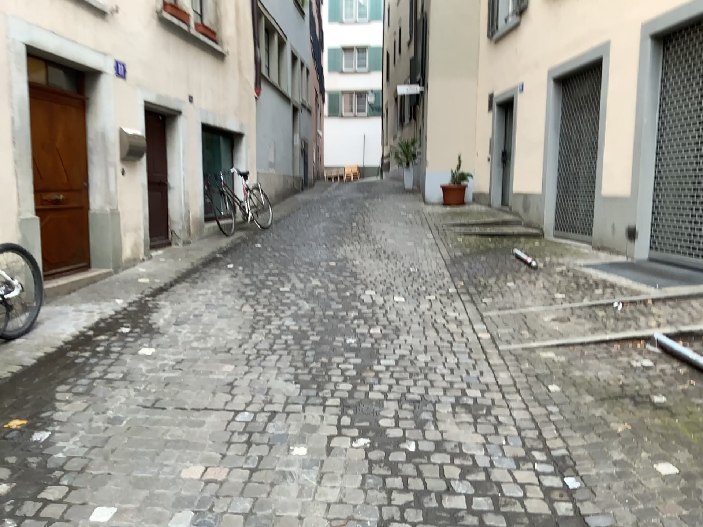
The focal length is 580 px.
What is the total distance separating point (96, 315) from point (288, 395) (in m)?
2.17

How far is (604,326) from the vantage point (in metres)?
4.31

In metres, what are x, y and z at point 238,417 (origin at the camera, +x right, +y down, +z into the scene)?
(-0.55, 0.79, 3.00)

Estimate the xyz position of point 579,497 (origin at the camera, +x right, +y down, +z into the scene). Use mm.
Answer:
(950, 948, 2367)

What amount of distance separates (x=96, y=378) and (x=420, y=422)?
6.26 ft

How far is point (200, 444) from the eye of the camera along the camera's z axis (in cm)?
274

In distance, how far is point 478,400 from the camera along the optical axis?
3232 millimetres

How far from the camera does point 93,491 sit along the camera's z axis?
2.37m

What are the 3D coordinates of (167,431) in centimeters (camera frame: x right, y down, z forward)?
(-87, 82, 285)

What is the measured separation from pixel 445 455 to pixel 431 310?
2.30 m

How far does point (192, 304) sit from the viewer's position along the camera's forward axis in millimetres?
4992

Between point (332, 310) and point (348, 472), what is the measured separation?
94.6 inches

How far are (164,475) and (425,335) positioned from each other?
230cm

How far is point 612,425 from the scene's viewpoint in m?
2.90

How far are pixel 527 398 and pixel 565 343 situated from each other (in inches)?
38.0

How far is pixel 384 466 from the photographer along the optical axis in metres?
2.58

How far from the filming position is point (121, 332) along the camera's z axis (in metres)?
4.24

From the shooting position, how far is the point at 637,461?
2580mm
